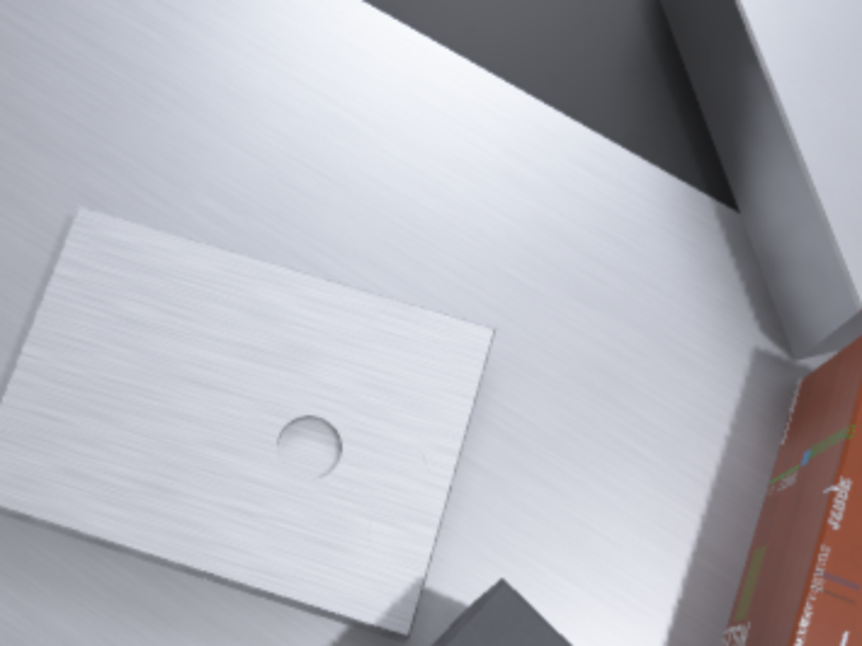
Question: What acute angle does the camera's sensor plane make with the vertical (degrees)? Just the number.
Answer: 71

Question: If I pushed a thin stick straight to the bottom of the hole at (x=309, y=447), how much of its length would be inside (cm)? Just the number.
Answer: 0.3

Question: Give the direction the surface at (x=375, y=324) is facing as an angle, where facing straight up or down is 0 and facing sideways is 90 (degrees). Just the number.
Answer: 0

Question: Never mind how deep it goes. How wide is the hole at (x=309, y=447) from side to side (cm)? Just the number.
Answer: 1.4

